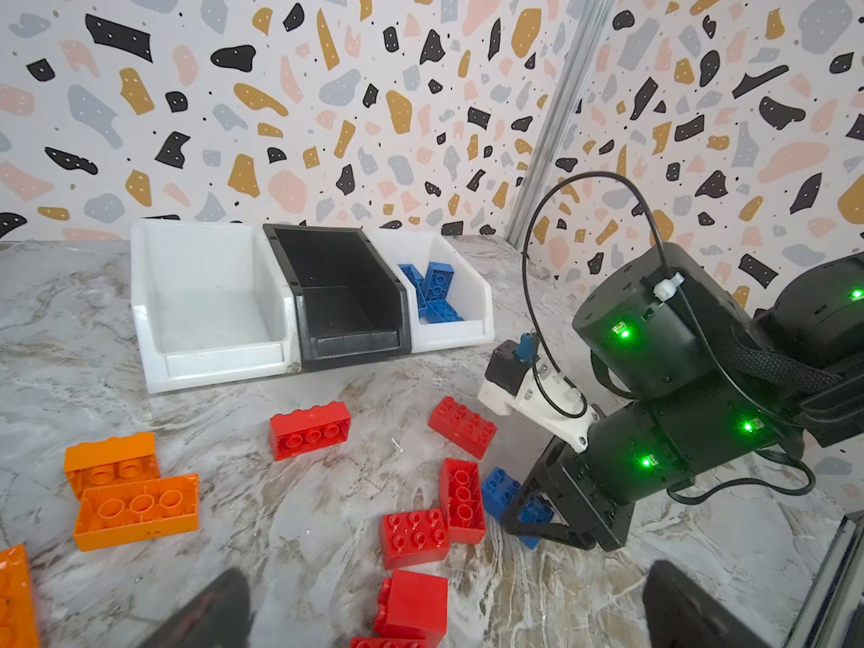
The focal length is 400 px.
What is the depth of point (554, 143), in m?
0.80
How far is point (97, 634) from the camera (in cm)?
22.7
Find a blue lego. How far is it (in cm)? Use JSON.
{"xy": [438, 276], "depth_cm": 53.7}
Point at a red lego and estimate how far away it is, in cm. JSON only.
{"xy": [454, 420], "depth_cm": 40.0}
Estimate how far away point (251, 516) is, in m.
0.30
